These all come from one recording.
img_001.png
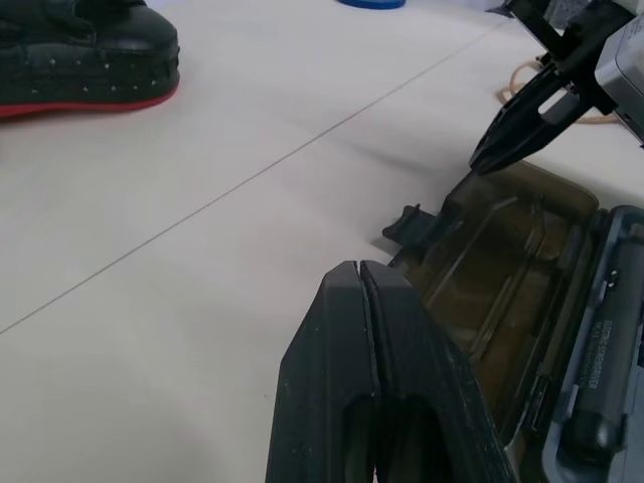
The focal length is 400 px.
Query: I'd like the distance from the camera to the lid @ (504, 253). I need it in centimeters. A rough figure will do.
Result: 22 centimeters
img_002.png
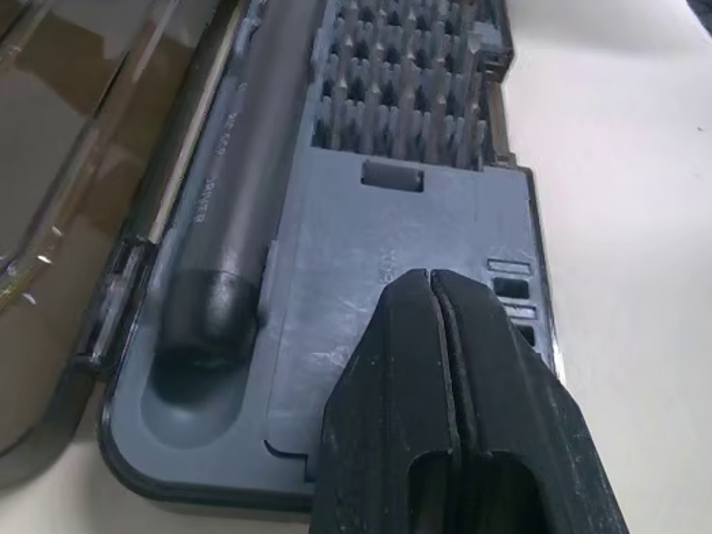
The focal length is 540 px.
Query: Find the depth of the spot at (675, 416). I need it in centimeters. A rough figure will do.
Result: 11 centimeters
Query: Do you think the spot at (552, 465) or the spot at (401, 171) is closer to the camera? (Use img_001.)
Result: The spot at (552, 465)
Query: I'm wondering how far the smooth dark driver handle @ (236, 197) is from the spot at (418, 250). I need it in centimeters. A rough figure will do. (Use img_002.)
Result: 4 centimeters
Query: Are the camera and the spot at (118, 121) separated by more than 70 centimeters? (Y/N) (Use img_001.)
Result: N
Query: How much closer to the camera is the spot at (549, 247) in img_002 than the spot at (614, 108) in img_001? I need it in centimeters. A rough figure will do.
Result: 7 centimeters
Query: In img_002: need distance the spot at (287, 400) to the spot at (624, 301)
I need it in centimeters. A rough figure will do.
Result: 8 centimeters
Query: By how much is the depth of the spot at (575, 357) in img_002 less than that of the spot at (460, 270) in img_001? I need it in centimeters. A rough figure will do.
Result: 10 centimeters
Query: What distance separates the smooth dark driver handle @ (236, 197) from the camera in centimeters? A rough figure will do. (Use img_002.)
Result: 10 centimeters
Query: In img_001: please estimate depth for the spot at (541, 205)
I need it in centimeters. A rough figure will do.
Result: 25 centimeters
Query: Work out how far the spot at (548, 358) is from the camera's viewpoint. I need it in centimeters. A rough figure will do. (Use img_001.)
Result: 18 centimeters
